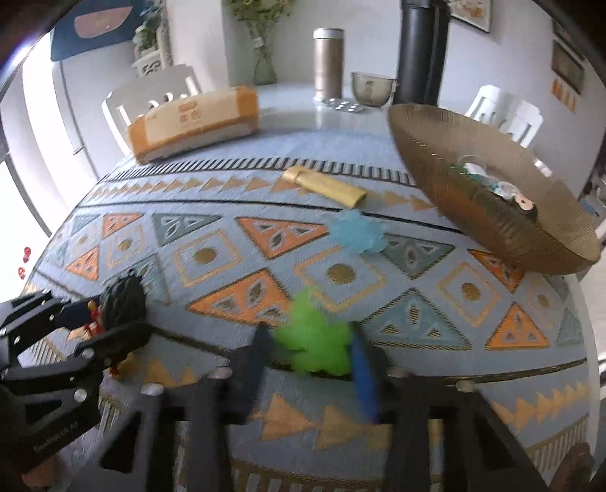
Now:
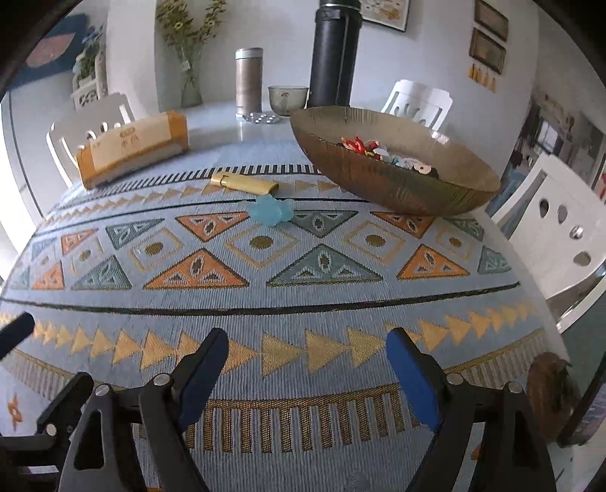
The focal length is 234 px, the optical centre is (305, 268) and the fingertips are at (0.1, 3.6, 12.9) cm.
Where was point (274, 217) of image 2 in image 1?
[360, 240]
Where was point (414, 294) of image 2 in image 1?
[497, 370]
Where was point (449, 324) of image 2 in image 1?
[517, 409]
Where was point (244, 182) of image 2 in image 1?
[324, 183]
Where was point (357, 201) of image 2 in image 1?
[454, 232]
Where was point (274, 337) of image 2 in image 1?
[339, 410]
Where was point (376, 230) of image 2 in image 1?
[472, 277]
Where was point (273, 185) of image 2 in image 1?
[360, 194]
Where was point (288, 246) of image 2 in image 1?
[374, 285]
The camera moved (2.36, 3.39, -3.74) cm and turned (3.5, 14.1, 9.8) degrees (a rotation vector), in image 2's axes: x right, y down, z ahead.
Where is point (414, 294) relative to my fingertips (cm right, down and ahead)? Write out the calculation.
Same point in image 1: (497, 370)
Lens distortion: too large to triangulate
Depth ≈ 16.6 cm
Right of the camera ≈ 8.4 cm
Down from the camera ≈ 2.0 cm
Offset = (right, down, depth) - fingertips = (8.4, 2.0, 16.6) - (0.1, 3.6, 12.9) = (8.3, -1.6, 3.7) cm
Between the fingers? no
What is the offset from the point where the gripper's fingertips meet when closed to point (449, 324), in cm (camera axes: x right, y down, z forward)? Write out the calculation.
Same point in image 1: (517, 409)
Lens distortion: too large to triangulate
Depth ≈ 15.0 cm
Right of the camera ≈ 10.9 cm
Down from the camera ≈ 4.3 cm
Offset = (right, down, depth) - fingertips = (10.9, 4.3, 15.0) - (0.1, 3.6, 12.9) = (10.8, 0.7, 2.1) cm
Between the fingers? no
